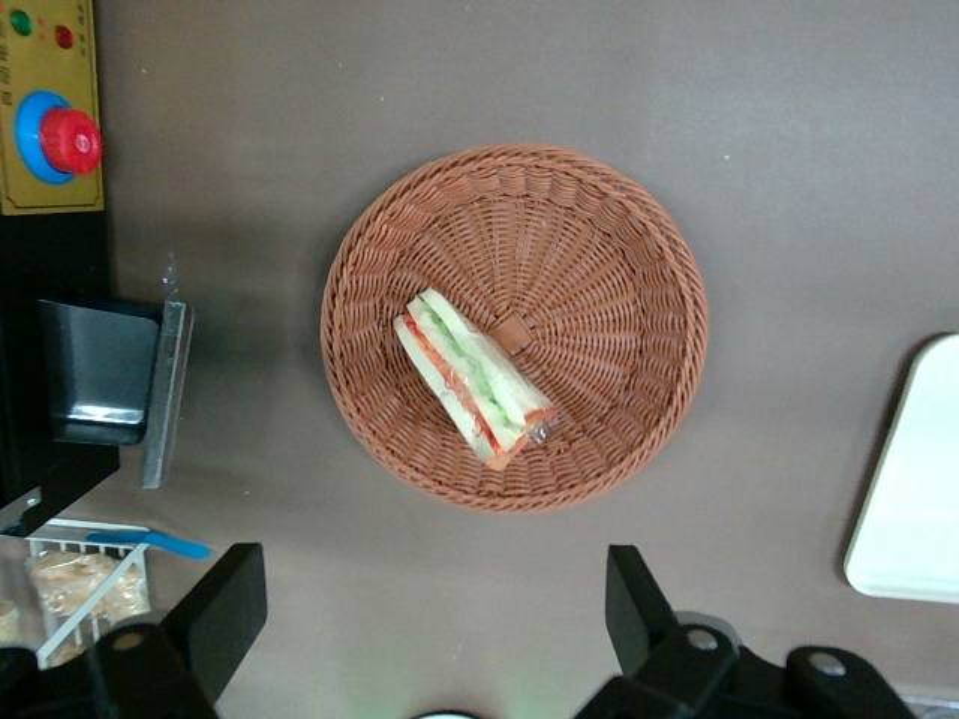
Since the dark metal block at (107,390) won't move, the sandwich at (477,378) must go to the left in the image to meet it.
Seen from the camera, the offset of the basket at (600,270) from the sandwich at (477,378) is 98 mm right, 85 mm up and 49 mm forward.
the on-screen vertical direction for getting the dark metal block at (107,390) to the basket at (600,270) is up
